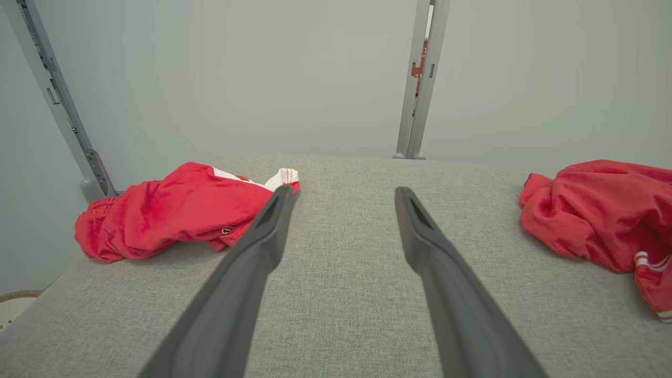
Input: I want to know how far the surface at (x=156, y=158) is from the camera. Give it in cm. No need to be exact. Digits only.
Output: 82
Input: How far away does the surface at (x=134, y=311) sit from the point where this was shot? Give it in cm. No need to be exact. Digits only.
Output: 21
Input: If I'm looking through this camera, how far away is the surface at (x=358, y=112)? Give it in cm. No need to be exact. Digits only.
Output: 74
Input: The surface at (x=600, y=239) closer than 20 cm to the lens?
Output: No.
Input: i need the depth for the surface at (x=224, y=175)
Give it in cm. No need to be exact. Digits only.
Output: 34
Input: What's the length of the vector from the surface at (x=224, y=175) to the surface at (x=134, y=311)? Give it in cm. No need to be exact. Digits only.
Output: 18
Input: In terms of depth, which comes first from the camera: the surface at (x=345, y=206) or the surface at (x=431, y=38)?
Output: surface at (x=345, y=206)
